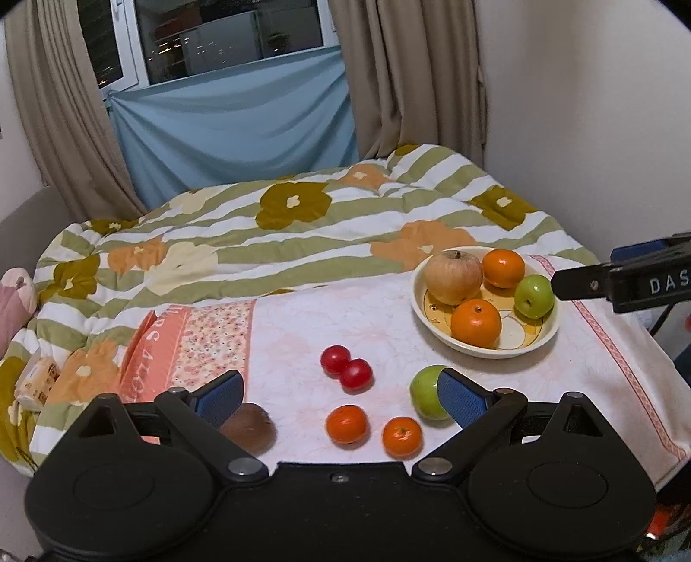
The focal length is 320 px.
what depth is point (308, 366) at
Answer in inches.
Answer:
14.1
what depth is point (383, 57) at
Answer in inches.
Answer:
38.0
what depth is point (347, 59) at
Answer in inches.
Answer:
40.9
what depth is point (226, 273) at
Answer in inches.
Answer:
32.7
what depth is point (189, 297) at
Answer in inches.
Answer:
31.3
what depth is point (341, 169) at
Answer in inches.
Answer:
51.3
